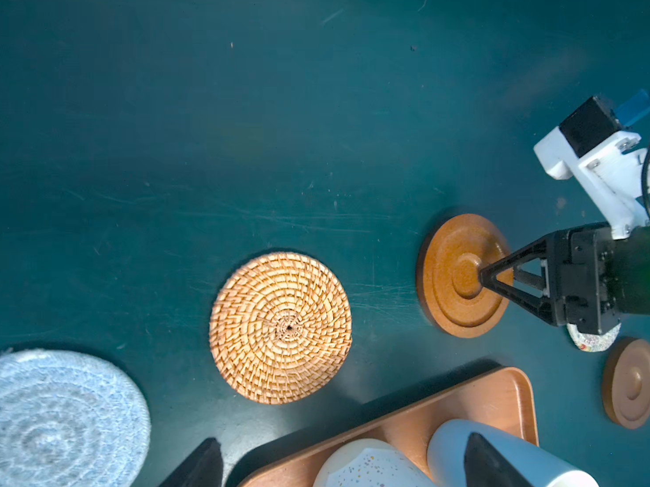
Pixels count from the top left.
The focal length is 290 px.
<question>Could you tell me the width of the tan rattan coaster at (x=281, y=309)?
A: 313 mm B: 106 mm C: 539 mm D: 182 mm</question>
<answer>B</answer>
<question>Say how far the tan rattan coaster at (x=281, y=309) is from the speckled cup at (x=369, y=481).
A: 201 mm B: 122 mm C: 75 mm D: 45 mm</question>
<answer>B</answer>
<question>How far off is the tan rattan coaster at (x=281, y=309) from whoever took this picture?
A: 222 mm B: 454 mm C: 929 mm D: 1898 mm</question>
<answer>A</answer>
